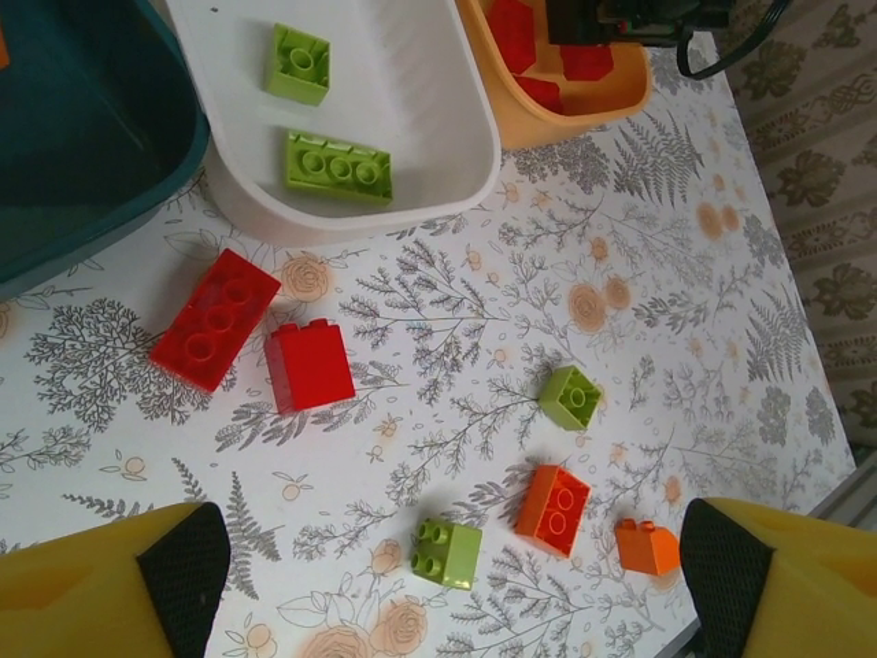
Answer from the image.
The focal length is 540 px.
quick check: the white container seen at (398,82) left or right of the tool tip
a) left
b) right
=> a)
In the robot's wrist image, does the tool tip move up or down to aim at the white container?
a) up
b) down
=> a)
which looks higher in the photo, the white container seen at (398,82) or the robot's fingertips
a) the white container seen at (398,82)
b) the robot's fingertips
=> a)
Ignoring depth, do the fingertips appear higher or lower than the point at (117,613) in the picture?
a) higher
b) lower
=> a)
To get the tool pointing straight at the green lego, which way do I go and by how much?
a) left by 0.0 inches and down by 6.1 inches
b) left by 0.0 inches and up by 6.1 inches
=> a)
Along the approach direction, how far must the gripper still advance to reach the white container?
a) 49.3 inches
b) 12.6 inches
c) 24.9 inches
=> b)
